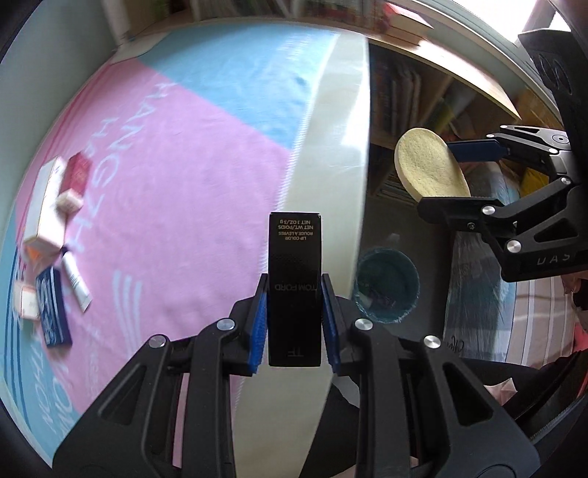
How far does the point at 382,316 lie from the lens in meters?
0.69

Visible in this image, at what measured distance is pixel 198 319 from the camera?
0.521 feet

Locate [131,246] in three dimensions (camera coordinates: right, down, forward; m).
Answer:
(-0.154, 0.015, 0.174)

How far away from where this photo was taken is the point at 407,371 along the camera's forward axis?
63 millimetres

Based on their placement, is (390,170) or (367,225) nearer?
(390,170)

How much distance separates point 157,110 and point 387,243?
3.273ft

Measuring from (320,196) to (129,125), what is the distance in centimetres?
27.1

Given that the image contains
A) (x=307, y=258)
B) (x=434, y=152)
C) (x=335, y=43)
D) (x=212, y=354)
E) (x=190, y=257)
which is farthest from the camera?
(x=335, y=43)

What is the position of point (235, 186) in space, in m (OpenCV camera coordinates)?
(-0.054, -0.039, 0.197)

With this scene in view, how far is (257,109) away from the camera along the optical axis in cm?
23.1

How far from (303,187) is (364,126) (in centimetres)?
11.4

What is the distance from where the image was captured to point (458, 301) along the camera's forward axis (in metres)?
0.70

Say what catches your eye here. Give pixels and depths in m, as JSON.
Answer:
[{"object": "black Tom Ford lipstick box", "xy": [295, 279], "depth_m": 0.104}, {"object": "sponge", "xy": [430, 169], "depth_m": 0.135}]

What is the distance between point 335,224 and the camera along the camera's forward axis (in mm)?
192

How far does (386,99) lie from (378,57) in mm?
148

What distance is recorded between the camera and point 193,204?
0.19 meters

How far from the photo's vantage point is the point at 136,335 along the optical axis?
0.15 meters

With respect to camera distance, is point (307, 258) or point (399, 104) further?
point (399, 104)
